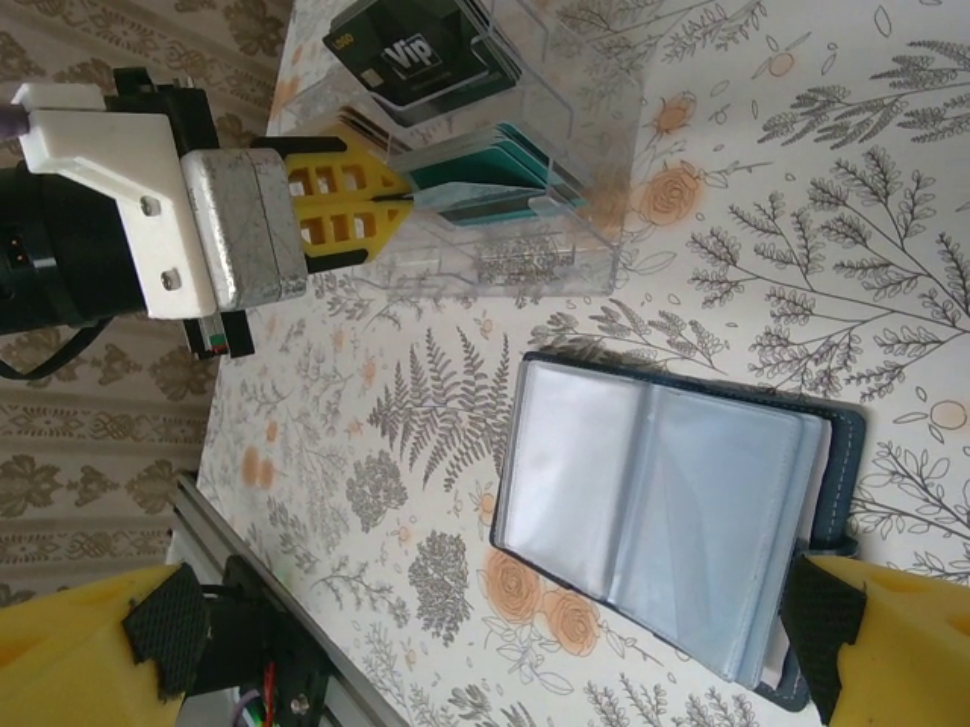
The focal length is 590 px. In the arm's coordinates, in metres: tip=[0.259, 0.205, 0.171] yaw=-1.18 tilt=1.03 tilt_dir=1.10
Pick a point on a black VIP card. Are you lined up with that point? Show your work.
Black VIP card: at (419, 53)
Going straight down, the gripper lands at: (834, 548)
Error right in the image ≈ -0.099 m
Error up in the image ≈ 0.204 m
Image right, in the arm's axes = (cos(yaw), sin(yaw)) = (cos(-1.18), sin(-1.18)) = (0.381, -0.925)
Image up, in the arm's axes = (-sin(yaw), cos(yaw)) = (0.925, 0.381)
Move = error right * image right + error up * image up = -0.099 * (0.381, -0.925) + 0.204 * (0.925, 0.381) = (0.151, 0.169) m
Goal = tip + move = (0.259, 0.205) + (0.151, 0.169) = (0.410, 0.374) m
Length of the move = sqrt(0.151^2 + 0.169^2) = 0.227 m
Lined up (within 0.02 m)? 0.227 >= 0.02, so no
